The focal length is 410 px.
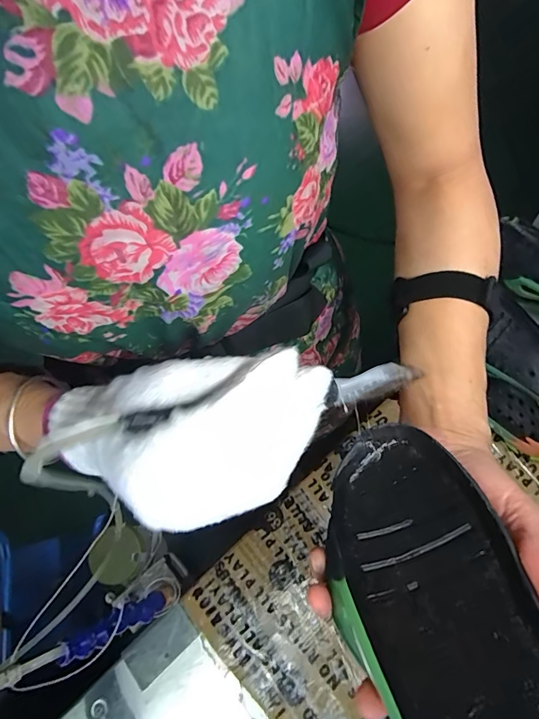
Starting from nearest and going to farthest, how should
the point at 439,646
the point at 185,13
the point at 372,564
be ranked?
the point at 185,13, the point at 439,646, the point at 372,564

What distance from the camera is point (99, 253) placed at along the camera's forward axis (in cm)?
17.9

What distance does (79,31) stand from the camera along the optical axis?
0.414 ft

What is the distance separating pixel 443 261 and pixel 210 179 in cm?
19.8

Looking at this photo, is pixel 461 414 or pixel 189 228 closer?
pixel 189 228

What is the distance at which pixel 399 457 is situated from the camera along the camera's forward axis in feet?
0.849

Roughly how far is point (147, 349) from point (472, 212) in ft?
0.833

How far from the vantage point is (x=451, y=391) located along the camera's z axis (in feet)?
0.904

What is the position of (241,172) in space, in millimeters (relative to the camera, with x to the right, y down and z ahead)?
(-12, -81, 177)

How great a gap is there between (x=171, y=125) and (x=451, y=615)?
0.240 m

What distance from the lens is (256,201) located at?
0.190 meters

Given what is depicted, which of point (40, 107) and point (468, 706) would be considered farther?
point (468, 706)

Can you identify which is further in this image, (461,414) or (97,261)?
(461,414)

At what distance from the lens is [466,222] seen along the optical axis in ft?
0.978

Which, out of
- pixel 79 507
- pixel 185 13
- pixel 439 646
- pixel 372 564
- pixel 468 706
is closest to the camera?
pixel 185 13

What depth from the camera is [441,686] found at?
6.47 inches

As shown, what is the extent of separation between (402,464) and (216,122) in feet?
0.693

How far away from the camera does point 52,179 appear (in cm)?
15.1

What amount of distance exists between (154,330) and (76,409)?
0.062 metres

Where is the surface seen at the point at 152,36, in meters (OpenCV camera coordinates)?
(-0.038, -0.105, 0.133)

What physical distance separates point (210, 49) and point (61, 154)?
0.064 metres

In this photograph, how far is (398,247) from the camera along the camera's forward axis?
34.2 centimetres

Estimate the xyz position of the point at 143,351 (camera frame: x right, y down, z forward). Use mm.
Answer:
(-81, -5, 264)
